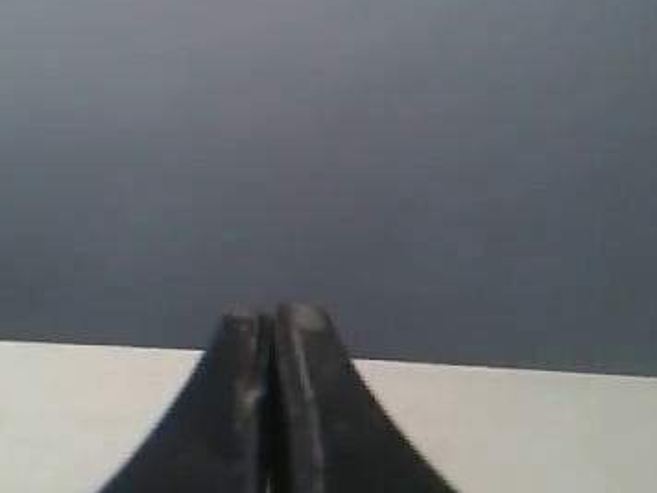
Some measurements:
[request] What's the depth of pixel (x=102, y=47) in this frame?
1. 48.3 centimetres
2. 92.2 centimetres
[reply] 2.
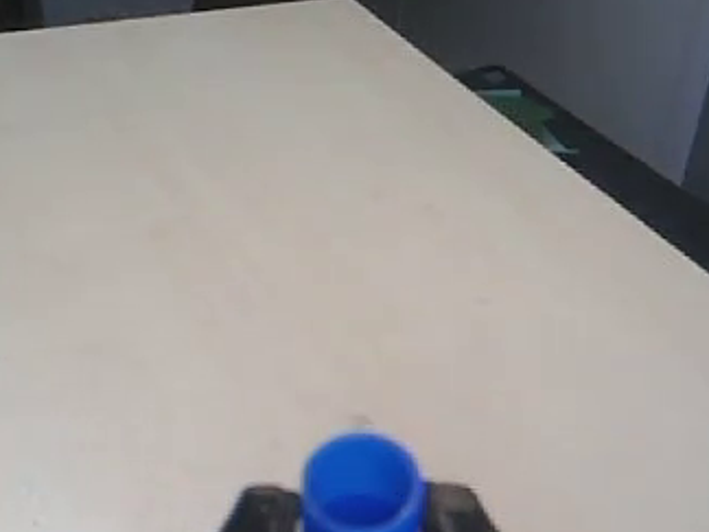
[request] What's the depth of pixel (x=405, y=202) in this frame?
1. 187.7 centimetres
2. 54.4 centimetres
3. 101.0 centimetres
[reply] 2.
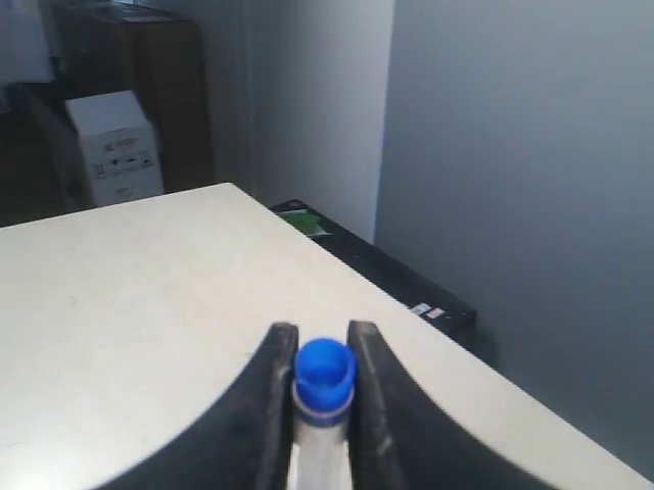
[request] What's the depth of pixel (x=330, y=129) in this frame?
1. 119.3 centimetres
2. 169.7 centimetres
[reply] 1.
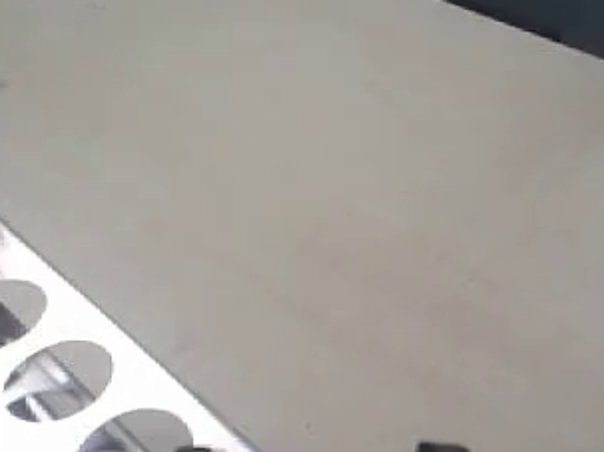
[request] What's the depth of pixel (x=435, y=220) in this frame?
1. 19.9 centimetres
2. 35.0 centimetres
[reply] 2.
